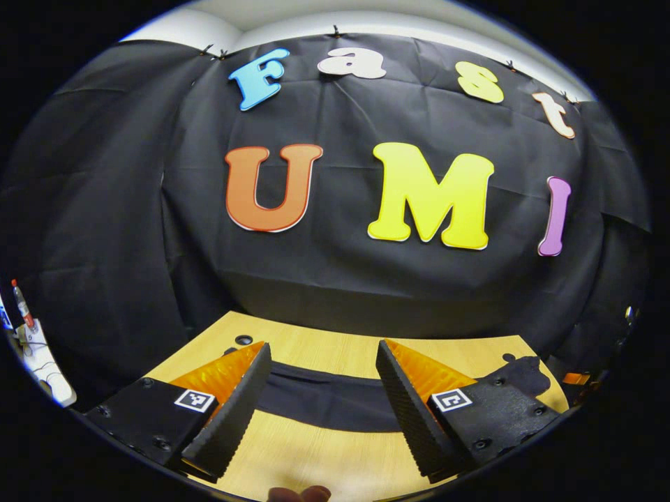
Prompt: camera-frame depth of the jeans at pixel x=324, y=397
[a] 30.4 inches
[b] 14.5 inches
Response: b

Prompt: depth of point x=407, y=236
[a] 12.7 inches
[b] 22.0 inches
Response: b

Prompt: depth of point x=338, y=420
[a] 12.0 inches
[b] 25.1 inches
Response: a

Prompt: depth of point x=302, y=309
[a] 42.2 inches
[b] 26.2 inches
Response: b

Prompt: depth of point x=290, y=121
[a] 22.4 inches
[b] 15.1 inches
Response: a

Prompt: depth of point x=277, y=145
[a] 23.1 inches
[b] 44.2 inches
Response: a

